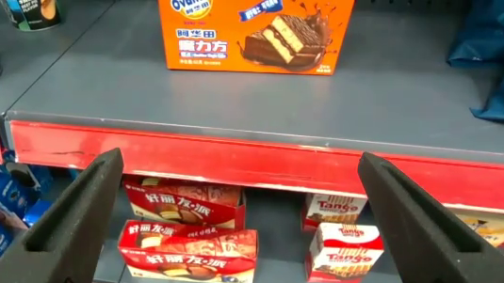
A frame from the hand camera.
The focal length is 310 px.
Question: Which half of the photo, left or right, would you crop off to get rid of the red box at x=170, y=252?
Answer: left

Question: Which way does the red box at x=170, y=252 travel if it's shoved outward, away from the photo's middle, right or left?
Answer: left

